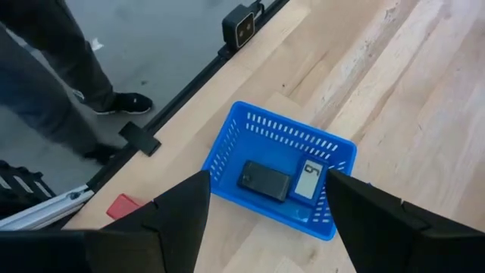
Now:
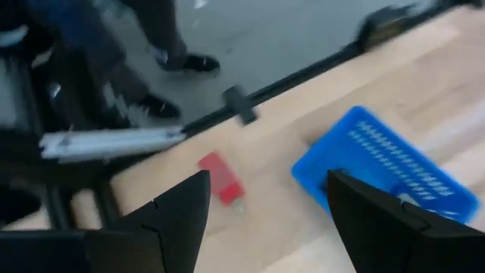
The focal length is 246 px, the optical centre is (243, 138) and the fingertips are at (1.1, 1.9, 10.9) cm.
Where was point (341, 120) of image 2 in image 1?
[227, 119]
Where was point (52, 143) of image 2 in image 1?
out of view
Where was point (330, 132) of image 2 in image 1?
[220, 134]
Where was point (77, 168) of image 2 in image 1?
out of view
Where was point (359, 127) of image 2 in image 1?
[250, 119]
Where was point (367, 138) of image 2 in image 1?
[260, 126]
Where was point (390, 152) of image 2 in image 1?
[280, 131]
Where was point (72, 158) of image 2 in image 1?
out of view
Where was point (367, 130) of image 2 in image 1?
[256, 118]
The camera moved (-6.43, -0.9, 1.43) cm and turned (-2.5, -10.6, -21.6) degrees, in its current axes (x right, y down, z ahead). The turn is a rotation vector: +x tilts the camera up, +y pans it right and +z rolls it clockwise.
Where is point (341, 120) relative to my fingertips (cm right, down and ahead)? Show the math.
Same point in image 1: (227, 119)
Lens distortion: small
Corrected for the turn = (227, 119) rotated by (2.5, 10.6, 21.6) degrees = (282, 112)
Disparity in x = 282 − 341 = -59 px
Pixels from centre = 282 − 243 = 39 px
Depth = (focal length × move right − pixels from centre × move ahead) / disparity = (246 × (-6.43) − 39 × 1.43) / (-59) = (-1581.78 − 55.77) / (-59) = -1637.55 / (-59) = 27.8 cm
Right of the camera = (x − centre x) × depth / focal length = (341 − 243) × 27.8 / 246 = 11.1 cm
Down from the camera = (y − centre y) × depth / focal length = (120 − 138) × 27.8 / 246 = -2.0 cm
Offset = (right, down, depth) − fingertips = (11.1, -2.0, 27.8) − (1.1, 1.9, 10.9) = (10.0, -3.9, 16.9) cm
Between the fingers? no
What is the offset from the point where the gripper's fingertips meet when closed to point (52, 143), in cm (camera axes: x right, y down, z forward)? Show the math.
Same point in image 1: out of view, so can't triangulate
Depth by eye ≈ 22.8 cm
Right of the camera ≈ -17.9 cm
Down from the camera ≈ 0.5 cm
Offset = (right, down, depth) − fingertips = (-17.9, 0.5, 22.8) − (1.1, 1.9, 10.9) = (-19.0, -1.4, 11.9) cm
Between the fingers? no
